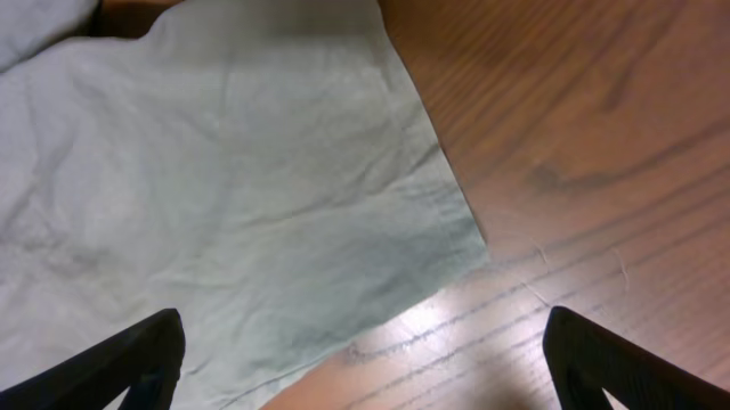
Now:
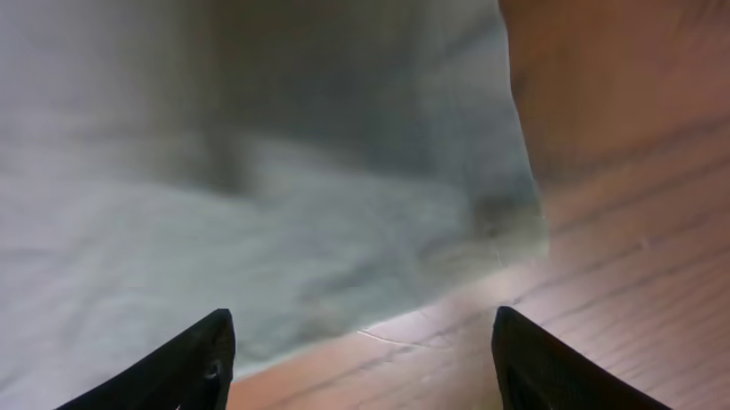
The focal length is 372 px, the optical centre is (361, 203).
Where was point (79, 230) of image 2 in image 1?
[246, 303]
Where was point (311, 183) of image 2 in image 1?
[363, 277]
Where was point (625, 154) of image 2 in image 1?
[524, 259]
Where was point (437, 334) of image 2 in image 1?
[437, 361]
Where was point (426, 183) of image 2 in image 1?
[421, 276]
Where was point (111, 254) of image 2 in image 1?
[260, 315]
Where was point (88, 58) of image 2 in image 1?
[260, 223]
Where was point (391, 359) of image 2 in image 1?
[412, 377]
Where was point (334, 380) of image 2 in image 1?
[379, 391]
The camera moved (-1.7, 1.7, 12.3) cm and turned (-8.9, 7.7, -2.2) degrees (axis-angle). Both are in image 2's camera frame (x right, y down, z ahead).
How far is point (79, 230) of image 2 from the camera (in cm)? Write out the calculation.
Same point in image 1: (246, 303)
Lens distortion: small
With the camera's turn undone = (246, 303) rotated by (8.9, -7.7, 2.2) degrees = (190, 241)
Shift in x = 190 − 79 = 111 px
Pixels from centre = 190 − 361 = -171 px
Depth = (focal length × move right − pixels from centre × move ahead) ÷ shift = (372 × (-1.7) − (-171) × 12.3) ÷ 111 = (-632.4 − (-2103.3)) ÷ 111 = 1470.9 ÷ 111 = 13.3 cm
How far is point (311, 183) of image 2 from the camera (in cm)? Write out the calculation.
Same point in image 1: (363, 277)
Lens distortion: small
With the camera's turn undone = (363, 277) rotated by (8.9, -7.7, 2.2) degrees = (311, 218)
Shift in y = 218 − 183 = 35 px
Pixels from centre = 218 − 203 = 15 px
Depth = (focal length × move down − pixels from centre × move ahead) ÷ shift = (372 × 1.7 − 15 × 12.3) ÷ 35 = (632.4 − 184.5) ÷ 35 = 447.9 ÷ 35 = 12.8 cm
